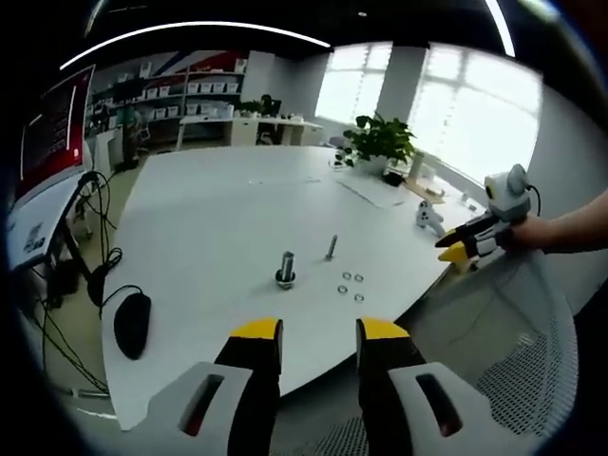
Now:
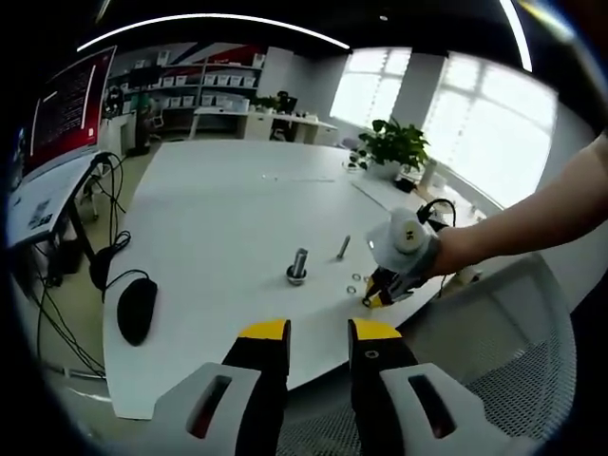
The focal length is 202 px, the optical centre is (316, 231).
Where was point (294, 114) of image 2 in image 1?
[279, 116]
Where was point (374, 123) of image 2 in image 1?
[358, 119]
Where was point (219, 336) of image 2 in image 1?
[213, 345]
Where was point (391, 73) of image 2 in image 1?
[374, 68]
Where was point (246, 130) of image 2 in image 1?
[232, 136]
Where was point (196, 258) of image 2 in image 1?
[186, 269]
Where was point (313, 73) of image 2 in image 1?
[296, 74]
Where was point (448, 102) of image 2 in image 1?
[432, 92]
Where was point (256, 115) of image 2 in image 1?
[242, 120]
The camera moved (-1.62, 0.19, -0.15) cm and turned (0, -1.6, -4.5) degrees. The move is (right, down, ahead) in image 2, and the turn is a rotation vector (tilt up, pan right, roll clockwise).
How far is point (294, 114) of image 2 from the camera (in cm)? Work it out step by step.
Match in image 1: (279, 116)
Lens distortion: too large to triangulate
Depth by eye ~ 337.7 cm
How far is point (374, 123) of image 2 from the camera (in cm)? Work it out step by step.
Match in image 1: (358, 119)
Lens distortion: too large to triangulate
Depth by eye ~ 98.1 cm
